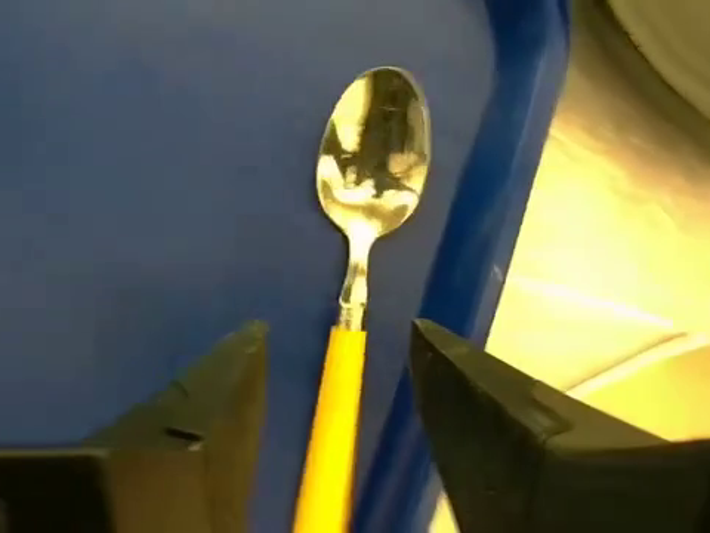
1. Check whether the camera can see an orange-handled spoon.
yep
